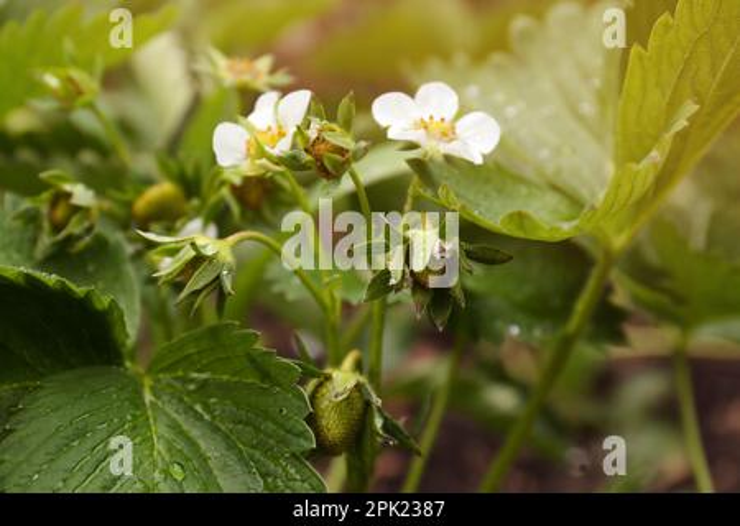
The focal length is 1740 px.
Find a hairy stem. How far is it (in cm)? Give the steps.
Position in the image: (550, 372)
Opposite edges: (489, 490), (610, 252)
Size in pixels = √((610 − 489)² + (490 − 252)²) = 267 px
Actual size ≈ 5.9 cm
Depth = focal length × actual size ÷ size in pixels = 1740 × 5.9 ÷ 267 = 38.4 cm
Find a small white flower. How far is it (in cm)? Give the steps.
Position in the image: (438, 122)
Opposite edges: (374, 102), (497, 142)
Size in pixels = √((497 − 374)² + (142 − 102)²) = 129 px
Actual size ≈ 2.5 cm
Depth = focal length × actual size ÷ size in pixels = 1740 × 2.5 ÷ 129 = 33.7 cm
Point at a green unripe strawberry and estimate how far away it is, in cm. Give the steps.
Position in the image: (337, 416)
Opposite edges: (334, 378), (336, 454)
Size in pixels = √((336 − 334)² + (454 − 378)²) = 76 px
Actual size ≈ 1.4 cm
Depth = focal length × actual size ÷ size in pixels = 1740 × 1.4 ÷ 76 = 32.1 cm
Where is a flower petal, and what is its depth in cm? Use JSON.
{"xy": [395, 110], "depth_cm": 33.2}
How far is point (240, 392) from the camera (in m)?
0.332
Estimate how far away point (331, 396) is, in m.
0.326
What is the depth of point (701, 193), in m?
0.468
